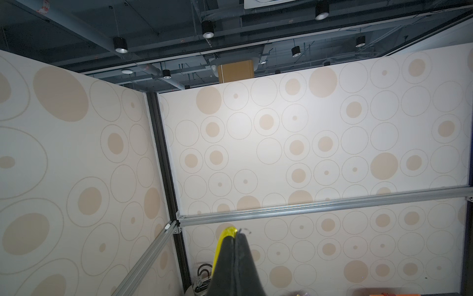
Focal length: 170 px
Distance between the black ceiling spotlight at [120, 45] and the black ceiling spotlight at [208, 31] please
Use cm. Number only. 129.1
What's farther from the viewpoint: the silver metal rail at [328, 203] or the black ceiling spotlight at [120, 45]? black ceiling spotlight
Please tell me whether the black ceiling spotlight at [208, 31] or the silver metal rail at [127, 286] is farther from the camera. black ceiling spotlight
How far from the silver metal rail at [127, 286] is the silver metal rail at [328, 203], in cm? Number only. 72.1
